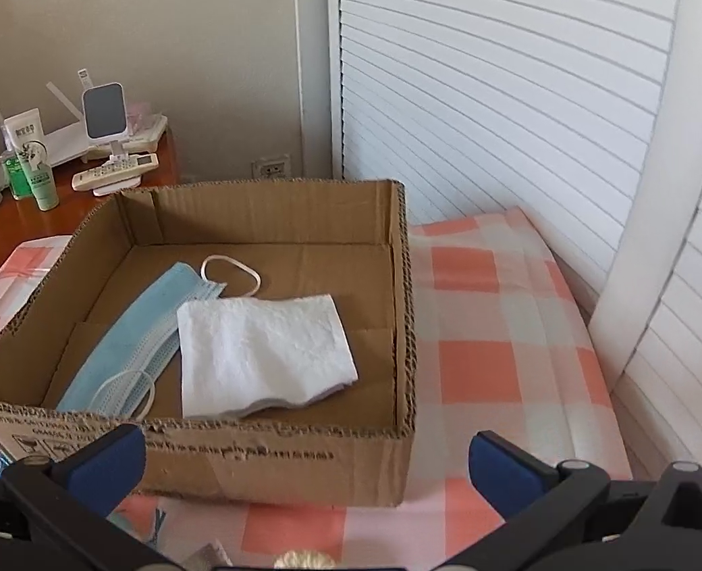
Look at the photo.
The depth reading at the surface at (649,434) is 33.6 cm.
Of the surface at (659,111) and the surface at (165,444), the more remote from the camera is the surface at (659,111).
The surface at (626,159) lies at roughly 35.6 cm from the camera.
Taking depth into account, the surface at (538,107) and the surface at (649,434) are 31.2 cm apart.
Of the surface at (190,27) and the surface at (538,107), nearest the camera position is the surface at (538,107).
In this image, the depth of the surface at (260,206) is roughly 42.5 cm.
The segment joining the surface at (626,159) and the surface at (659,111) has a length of 9.0 cm.
